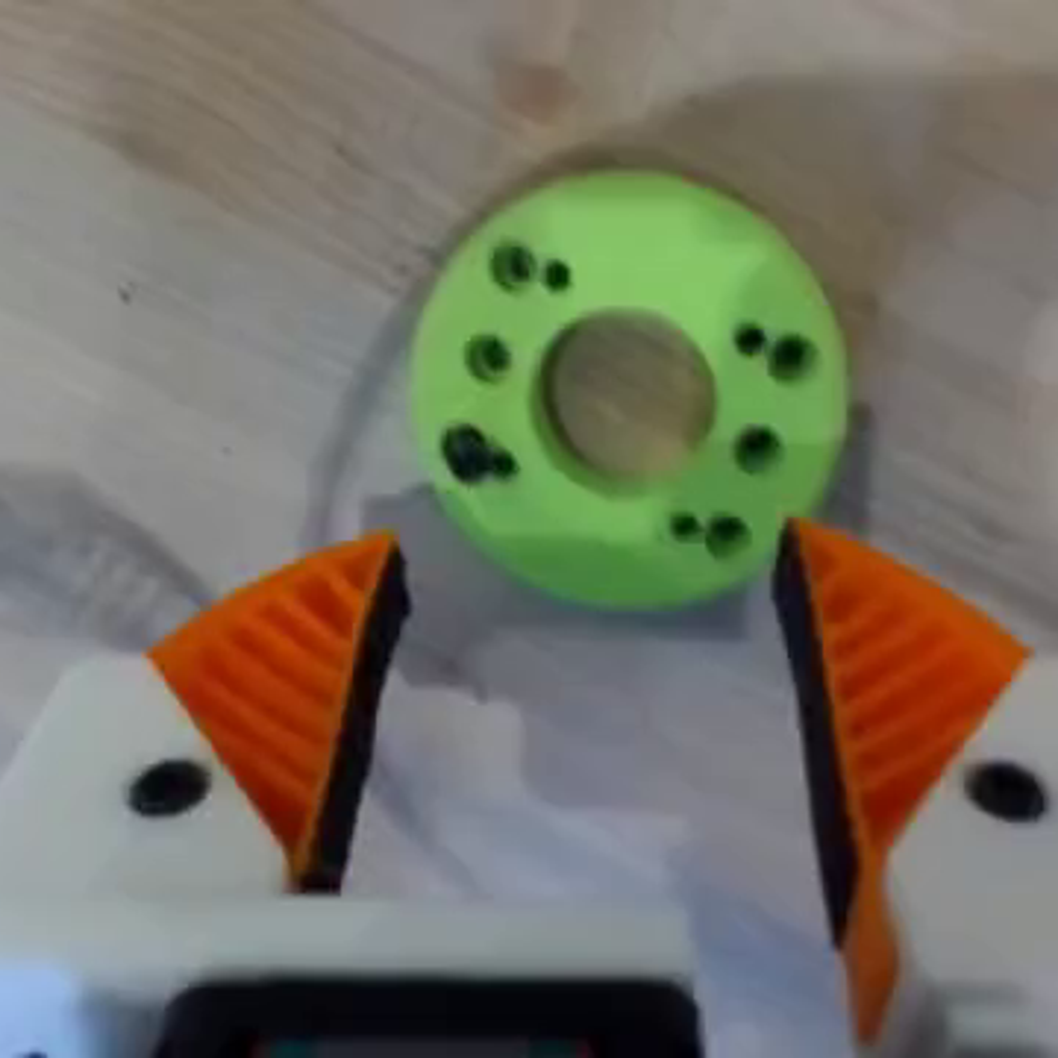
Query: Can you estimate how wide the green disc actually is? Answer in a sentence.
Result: I'd say 88 millimeters.
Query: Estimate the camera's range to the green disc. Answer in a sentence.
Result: I'd say 210 millimeters.
